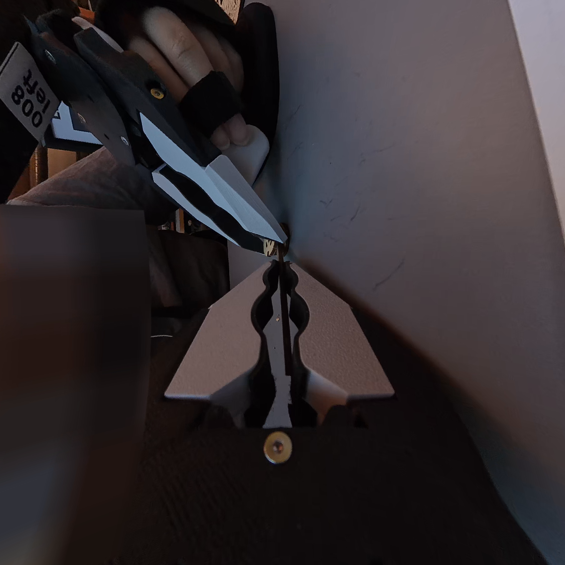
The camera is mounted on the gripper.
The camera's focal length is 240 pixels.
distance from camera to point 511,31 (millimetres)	57
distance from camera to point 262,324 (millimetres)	108
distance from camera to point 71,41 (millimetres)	114
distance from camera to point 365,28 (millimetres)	97
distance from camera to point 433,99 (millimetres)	74
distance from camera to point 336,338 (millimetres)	82
